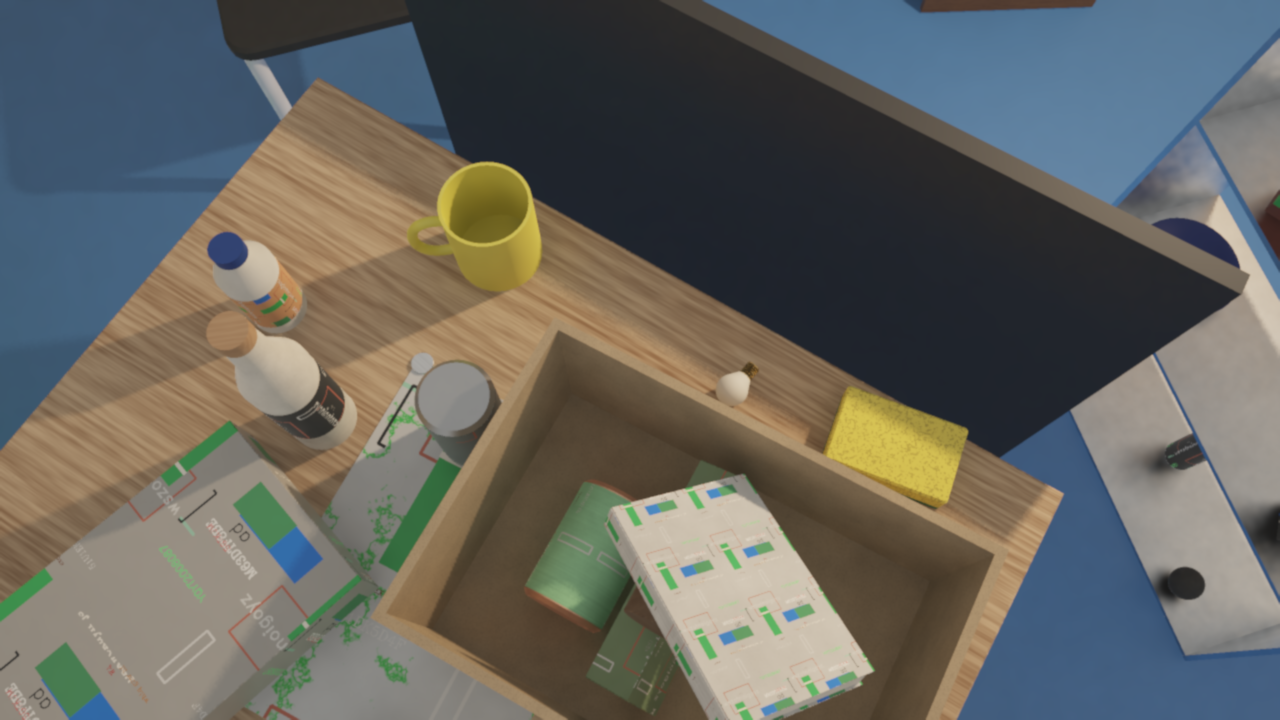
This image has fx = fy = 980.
Operator: Estimate the depth separation of pixel (x=211, y=65) relative to the bottle at pixel (x=284, y=382). Measure in cm.
Robot: 132.2 centimetres
Operator: closer to camera: the can at pixel (x=456, y=406) or the mug at pixel (x=483, y=218)?
Robot: the can
Operator: Between pixel (x=70, y=353) and pixel (x=857, y=164), what's closest to the camera?
Robot: pixel (x=857, y=164)
Operator: Measured from the camera, is pixel (x=626, y=520) farther than the bulb at pixel (x=736, y=385)? (yes/no)
Robot: no
Operator: closest to cam between pixel (x=227, y=254) and pixel (x=716, y=539)?
Robot: pixel (x=716, y=539)
